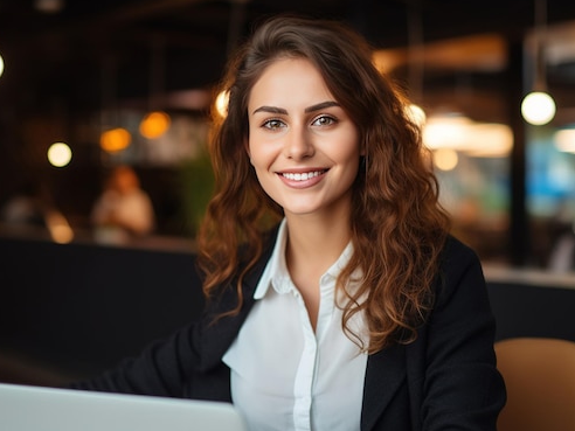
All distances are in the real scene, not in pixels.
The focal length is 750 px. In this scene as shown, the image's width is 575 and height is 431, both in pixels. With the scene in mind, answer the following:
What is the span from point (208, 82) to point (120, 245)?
4.87 m

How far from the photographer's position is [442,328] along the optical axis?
1.35 m

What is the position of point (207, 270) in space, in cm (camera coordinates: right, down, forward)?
(-19, 13, 176)

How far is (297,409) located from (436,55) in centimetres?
754

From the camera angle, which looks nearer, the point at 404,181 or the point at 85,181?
the point at 404,181

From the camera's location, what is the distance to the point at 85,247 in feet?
17.5

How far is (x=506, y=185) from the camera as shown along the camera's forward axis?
7524mm

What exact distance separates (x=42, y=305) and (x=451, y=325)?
194 inches

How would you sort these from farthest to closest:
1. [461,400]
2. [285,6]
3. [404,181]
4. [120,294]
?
[285,6] > [120,294] > [404,181] > [461,400]

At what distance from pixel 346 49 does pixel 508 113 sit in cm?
636

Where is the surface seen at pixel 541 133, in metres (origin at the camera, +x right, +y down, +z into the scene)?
(3.29, -1.06, 9.91)

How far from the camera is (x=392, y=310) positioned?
1.36 meters

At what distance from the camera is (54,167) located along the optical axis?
12.0 metres

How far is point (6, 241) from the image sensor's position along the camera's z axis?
20.2 ft

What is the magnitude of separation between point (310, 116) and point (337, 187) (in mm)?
141

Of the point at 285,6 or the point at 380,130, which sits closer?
the point at 380,130

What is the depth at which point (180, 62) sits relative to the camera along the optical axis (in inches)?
398

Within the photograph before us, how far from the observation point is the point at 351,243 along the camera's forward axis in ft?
4.99

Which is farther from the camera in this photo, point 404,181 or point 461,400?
point 404,181

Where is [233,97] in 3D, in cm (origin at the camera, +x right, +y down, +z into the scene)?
(-12, -25, 159)

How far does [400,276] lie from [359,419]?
0.91ft

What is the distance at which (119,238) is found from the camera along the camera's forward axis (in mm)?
5772

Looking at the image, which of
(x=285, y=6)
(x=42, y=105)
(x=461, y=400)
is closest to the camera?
(x=461, y=400)
